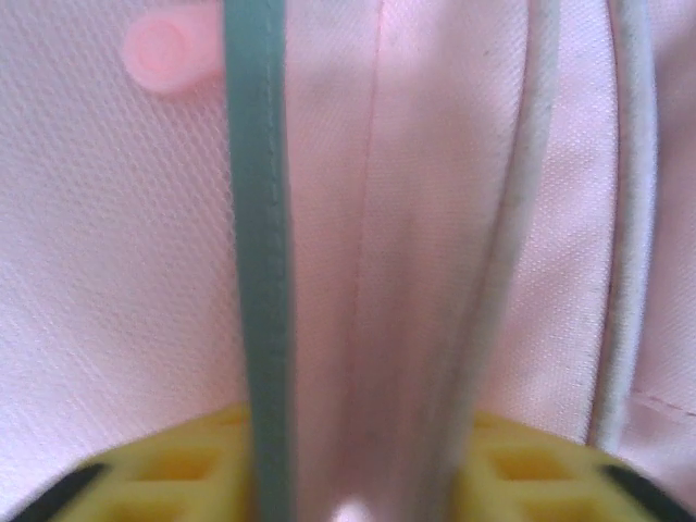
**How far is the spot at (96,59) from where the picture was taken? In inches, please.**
3.1 inches.

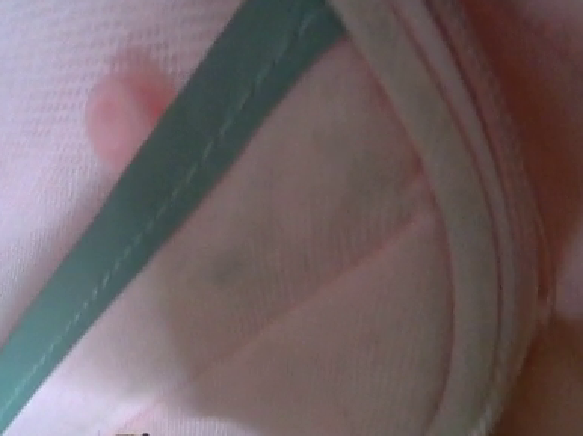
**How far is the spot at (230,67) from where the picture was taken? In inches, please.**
3.4 inches.

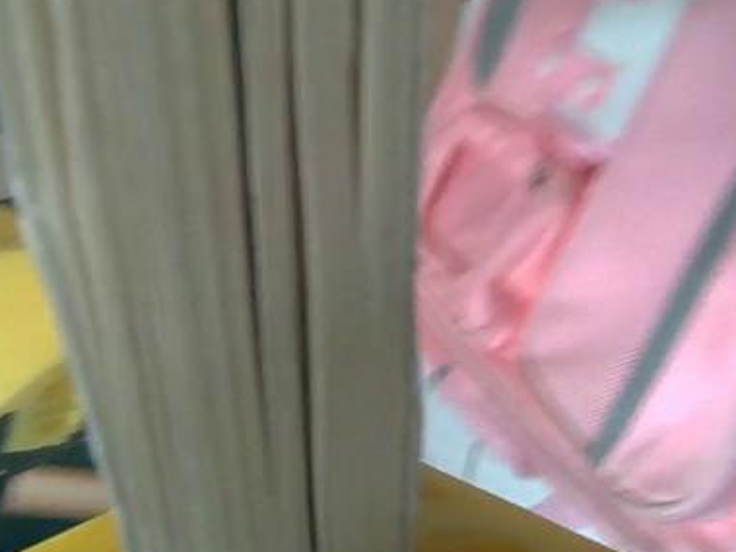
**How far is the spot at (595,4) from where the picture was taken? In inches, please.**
15.9 inches.

